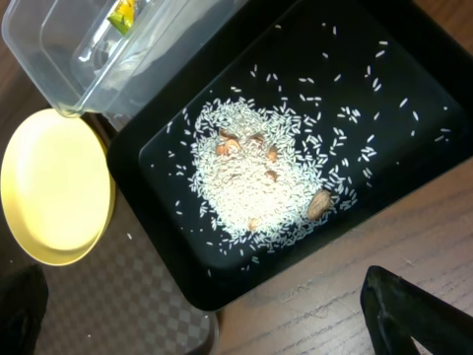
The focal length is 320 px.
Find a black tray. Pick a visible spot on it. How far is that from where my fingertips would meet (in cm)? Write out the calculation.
Where the fingertips would meet: at (199, 293), depth ≈ 9.5 cm
Black tray: at (276, 35), depth ≈ 28.3 cm
Forward = object depth − fingertip depth = 28.3 − 9.5 = 18.8 cm
Right of the fingertips ≈ 6.8 cm
Down from the fingertips ≈ -15.9 cm
Total distance = √(forward² + right² + down²) = √(18.8² + 6.8² + (-15.9)²) = 25.5 cm
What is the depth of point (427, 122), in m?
0.24
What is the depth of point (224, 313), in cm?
31.3
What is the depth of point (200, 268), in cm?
31.9
